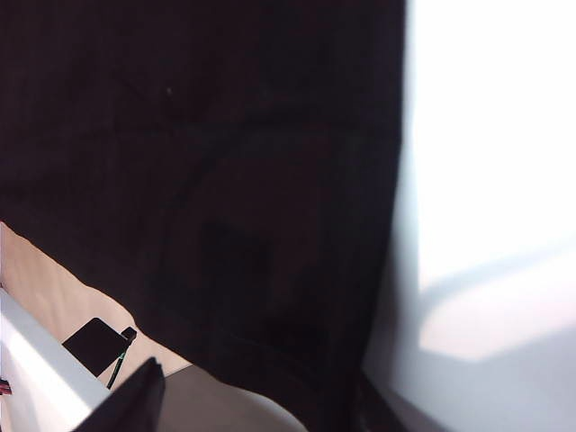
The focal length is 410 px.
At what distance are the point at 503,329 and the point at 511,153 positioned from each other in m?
0.035

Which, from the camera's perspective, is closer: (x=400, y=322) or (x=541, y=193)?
(x=541, y=193)

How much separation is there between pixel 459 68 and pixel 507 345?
0.055 metres

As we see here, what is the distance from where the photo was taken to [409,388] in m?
0.100

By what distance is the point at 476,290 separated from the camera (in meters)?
0.084

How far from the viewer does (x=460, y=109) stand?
0.252 feet

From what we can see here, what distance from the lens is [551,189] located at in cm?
7.1

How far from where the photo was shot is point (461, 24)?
73 millimetres

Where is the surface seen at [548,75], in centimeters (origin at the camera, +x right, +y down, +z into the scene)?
(4.2, -2.3, 6.7)

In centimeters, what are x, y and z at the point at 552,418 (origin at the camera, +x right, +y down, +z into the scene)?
(5.1, 4.0, 8.0)

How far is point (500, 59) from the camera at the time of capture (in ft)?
0.231

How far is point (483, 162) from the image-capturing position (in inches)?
3.01

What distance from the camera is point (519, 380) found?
0.271ft

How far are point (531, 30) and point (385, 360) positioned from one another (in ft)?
0.254

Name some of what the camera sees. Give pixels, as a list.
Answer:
- black cloth (198, 162)

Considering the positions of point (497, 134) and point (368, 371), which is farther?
point (368, 371)
